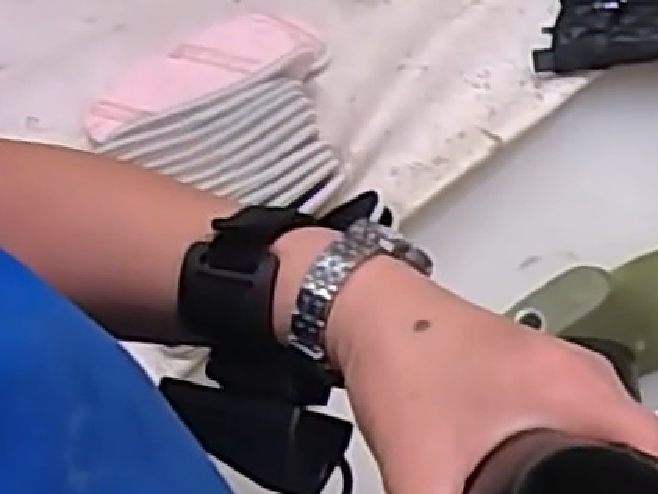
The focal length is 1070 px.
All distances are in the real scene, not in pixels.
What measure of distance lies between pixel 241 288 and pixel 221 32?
0.407 meters

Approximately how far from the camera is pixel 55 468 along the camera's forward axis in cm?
24.7

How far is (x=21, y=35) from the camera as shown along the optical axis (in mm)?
803

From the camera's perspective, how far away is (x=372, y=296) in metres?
0.342

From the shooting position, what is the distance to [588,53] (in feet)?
2.252

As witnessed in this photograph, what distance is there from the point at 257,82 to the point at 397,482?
41.6 cm

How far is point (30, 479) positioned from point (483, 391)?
0.417 feet

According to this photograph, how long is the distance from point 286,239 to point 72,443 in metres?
0.128

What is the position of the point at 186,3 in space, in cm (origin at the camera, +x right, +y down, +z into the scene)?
(-10.3, -17.7, 78.2)

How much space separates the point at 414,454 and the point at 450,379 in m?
0.024

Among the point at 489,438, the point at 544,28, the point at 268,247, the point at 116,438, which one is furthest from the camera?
the point at 544,28

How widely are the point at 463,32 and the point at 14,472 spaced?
55.3cm

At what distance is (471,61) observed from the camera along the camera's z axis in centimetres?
71.5

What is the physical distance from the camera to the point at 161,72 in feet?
2.399

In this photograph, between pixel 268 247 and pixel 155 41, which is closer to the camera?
pixel 268 247

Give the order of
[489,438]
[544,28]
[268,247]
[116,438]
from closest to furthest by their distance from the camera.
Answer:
1. [116,438]
2. [489,438]
3. [268,247]
4. [544,28]

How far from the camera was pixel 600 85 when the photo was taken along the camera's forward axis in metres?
0.680

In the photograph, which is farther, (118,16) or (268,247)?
(118,16)

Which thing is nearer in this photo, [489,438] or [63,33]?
[489,438]

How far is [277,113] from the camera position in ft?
2.227

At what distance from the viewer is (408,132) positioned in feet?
2.260

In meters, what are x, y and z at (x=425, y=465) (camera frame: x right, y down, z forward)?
(0.028, 0.062, 0.308)

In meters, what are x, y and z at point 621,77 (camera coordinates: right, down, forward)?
(0.191, -0.111, 0.678)
